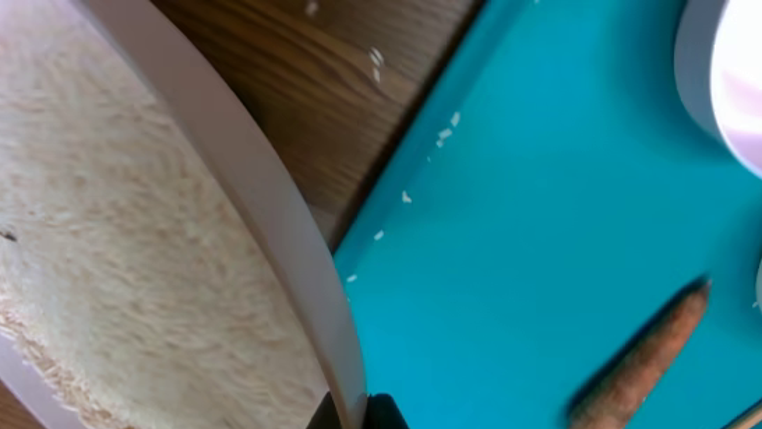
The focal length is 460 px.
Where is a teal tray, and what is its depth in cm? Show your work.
Position in the image: (582, 204)
Endpoints: (338, 250), (761, 250)
Apparent size = 761 - 338 = 423 px
Physical size ≈ 22.7 cm
Distance from the camera = focal length · physical size / apparent size = 460 · 22.7 / 423 = 24.7 cm
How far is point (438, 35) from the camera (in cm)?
20.4
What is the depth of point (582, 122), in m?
0.22
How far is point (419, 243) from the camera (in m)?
0.25
